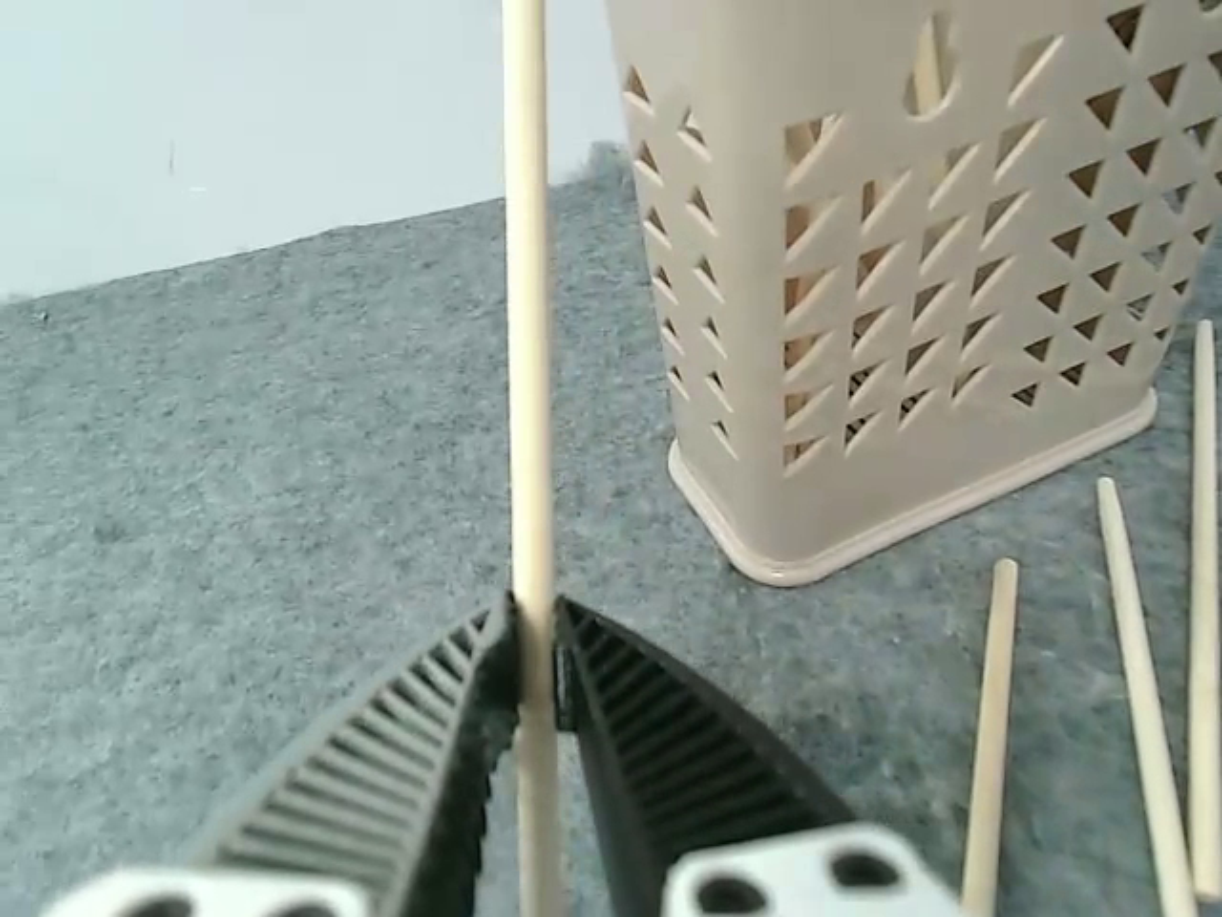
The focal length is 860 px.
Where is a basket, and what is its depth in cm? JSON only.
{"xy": [917, 249], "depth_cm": 18.5}
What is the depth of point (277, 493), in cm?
30.1
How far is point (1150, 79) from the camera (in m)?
0.178
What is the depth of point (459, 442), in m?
0.301
